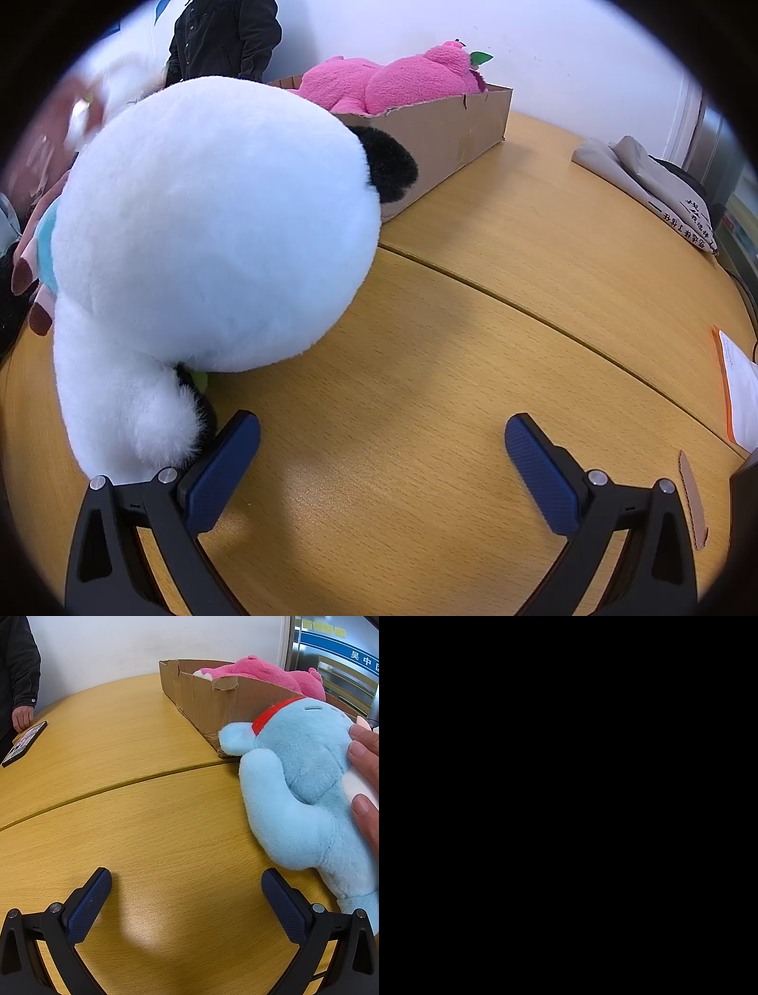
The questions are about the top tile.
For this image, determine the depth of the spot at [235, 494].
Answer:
Somewhere near 0.090 metres.
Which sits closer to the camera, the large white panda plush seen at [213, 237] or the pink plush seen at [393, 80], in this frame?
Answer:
That would be the large white panda plush.
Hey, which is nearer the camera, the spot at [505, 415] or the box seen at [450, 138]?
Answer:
The spot at [505, 415] is closest.
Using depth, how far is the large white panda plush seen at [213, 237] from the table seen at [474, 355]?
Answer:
It's about 0.113 metres.
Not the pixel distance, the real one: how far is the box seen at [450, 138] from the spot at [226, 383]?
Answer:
Straight line: 0.242 metres.
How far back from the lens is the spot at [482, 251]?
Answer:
I'd say 0.174 metres.
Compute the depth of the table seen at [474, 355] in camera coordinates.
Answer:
Roughly 0.129 metres from the viewpoint.
